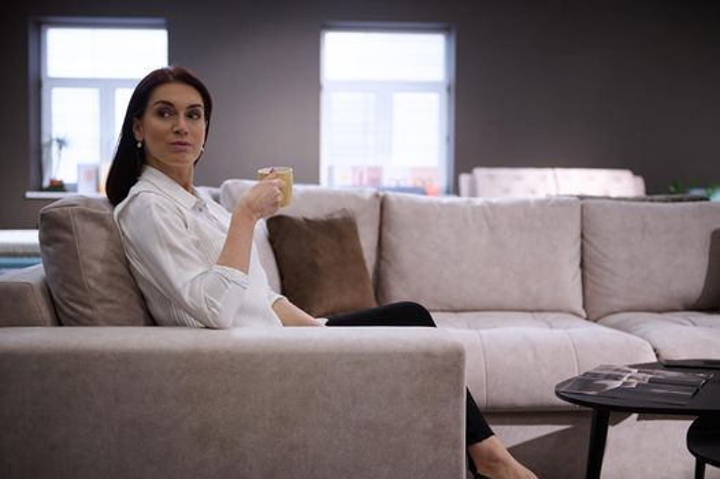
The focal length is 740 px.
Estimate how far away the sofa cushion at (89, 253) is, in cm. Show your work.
Edges: (62, 198), (109, 326)
True size ≈ 26.7 cm
Size in the image = √((109 - 62)² + (326 - 198)²) = 136 px
Depth = focal length · true size / size in the image = 740 · 26.7 / 136 = 145.3 cm
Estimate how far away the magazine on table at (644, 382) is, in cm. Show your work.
Edges: (571, 378), (700, 389)
True size ≈ 30.1 cm
Size in the image = √((700 - 571)² + (389 - 378)²) = 129 px
Depth = focal length · true size / size in the image = 740 · 30.1 / 129 = 172.7 cm
